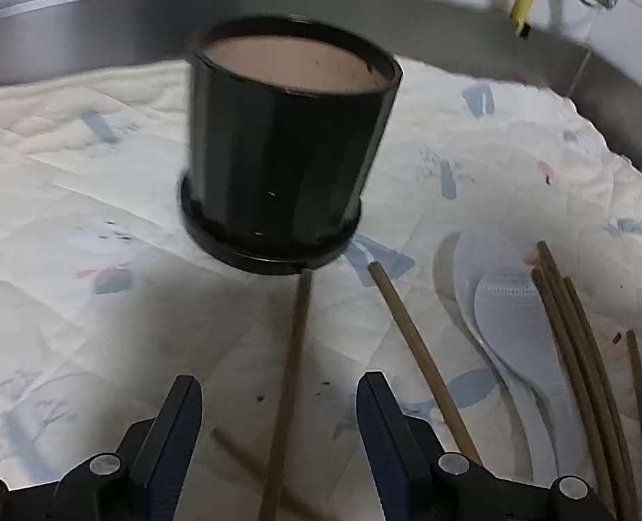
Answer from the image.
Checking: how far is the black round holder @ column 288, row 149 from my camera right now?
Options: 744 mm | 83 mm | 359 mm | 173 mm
173 mm
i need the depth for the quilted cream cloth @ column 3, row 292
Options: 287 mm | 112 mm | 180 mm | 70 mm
180 mm
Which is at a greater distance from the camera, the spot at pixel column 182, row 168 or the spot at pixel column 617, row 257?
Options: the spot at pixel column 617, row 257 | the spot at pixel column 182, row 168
the spot at pixel column 617, row 257
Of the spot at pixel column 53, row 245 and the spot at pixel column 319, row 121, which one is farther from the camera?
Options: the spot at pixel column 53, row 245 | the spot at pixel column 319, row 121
the spot at pixel column 53, row 245
